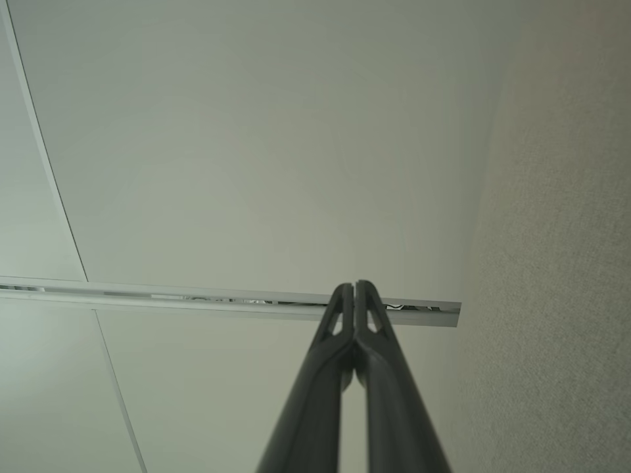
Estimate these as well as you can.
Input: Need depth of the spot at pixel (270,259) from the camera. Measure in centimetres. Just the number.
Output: 80.4
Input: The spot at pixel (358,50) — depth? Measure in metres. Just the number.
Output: 0.661
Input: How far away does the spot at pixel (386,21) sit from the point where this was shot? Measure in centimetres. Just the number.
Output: 64.0
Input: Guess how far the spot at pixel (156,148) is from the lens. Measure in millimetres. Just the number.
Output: 771
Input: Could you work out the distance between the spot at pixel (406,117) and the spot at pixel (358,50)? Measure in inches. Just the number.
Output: 6.2
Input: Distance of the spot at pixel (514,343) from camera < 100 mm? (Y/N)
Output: N
